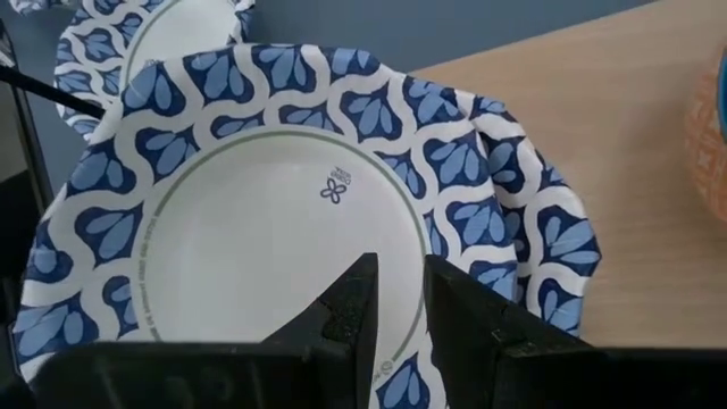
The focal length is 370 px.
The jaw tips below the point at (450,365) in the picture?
No.

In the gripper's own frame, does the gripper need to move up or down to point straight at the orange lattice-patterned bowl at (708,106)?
For pointing at the orange lattice-patterned bowl at (708,106), the required vertical shift in the tool frame is up.

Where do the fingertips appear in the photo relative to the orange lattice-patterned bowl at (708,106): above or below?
The fingertips appear below the orange lattice-patterned bowl at (708,106) in the photo.

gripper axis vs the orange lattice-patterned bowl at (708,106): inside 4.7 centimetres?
No.

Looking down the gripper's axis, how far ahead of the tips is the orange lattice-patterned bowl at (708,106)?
Along the gripper's pointing direction, the orange lattice-patterned bowl at (708,106) lies ahead of the fingertips by 1.1 inches.

